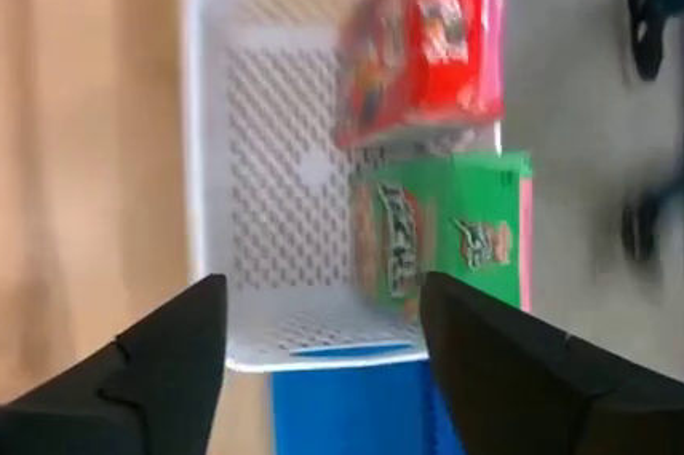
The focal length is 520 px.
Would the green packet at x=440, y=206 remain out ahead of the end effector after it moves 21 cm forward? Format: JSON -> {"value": false}
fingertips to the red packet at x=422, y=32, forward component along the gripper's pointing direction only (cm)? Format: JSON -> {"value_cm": 12.1}
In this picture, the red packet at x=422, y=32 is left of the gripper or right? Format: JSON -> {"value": "right"}
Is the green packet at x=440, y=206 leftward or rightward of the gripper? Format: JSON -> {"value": "right"}
